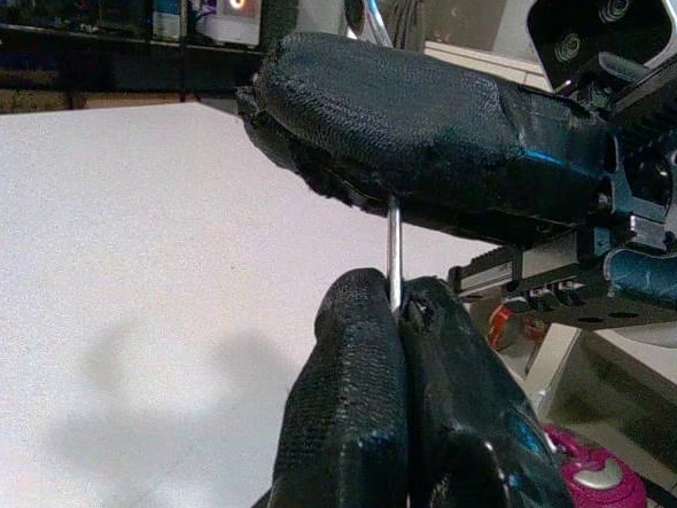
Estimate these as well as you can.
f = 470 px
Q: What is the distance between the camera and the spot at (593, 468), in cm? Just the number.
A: 83.8
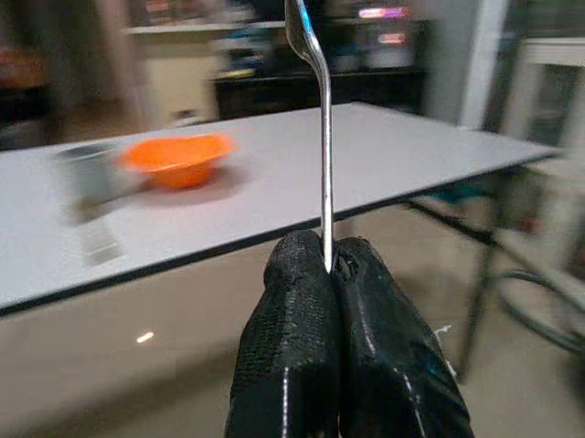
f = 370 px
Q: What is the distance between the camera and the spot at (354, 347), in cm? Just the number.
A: 6.0
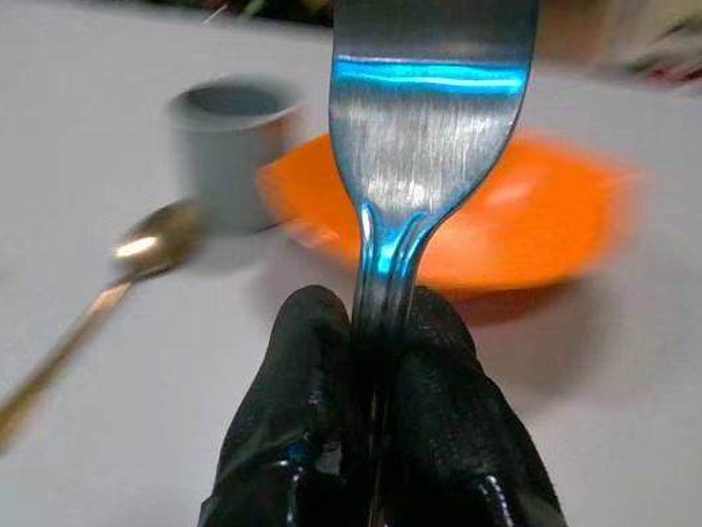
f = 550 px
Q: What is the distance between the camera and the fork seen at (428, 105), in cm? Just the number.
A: 9.9
